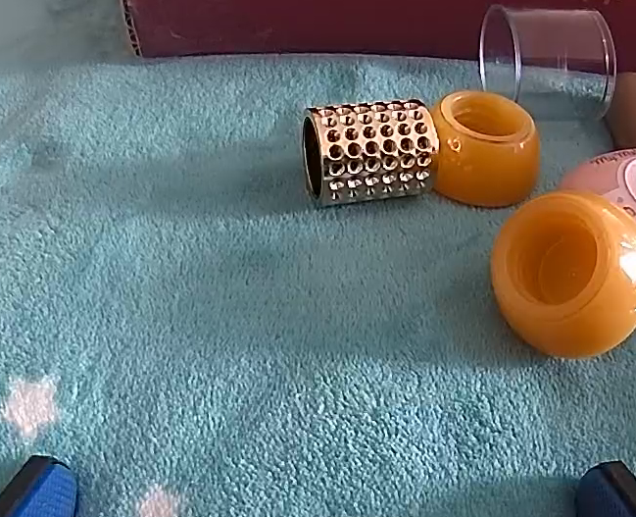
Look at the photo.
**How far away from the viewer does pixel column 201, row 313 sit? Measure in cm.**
Roughly 13.4cm.

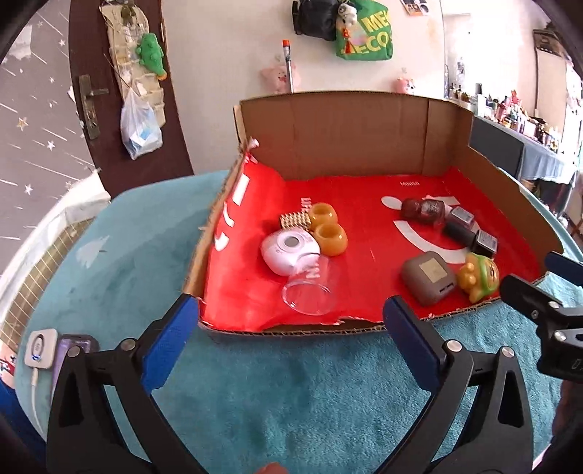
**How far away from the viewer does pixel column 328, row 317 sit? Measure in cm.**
Roughly 16.8cm.

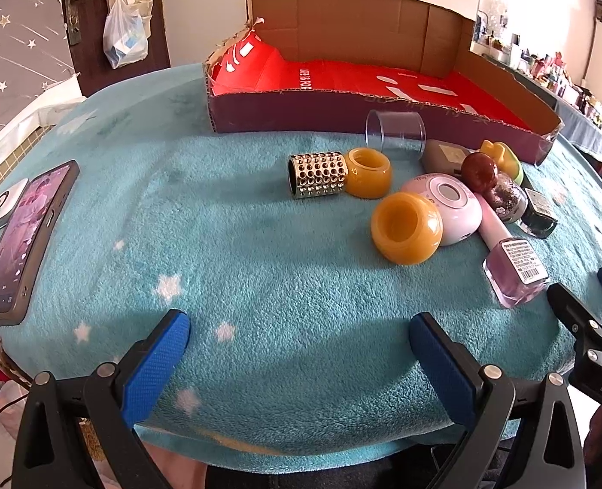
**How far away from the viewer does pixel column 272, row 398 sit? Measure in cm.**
Roughly 8.9cm.

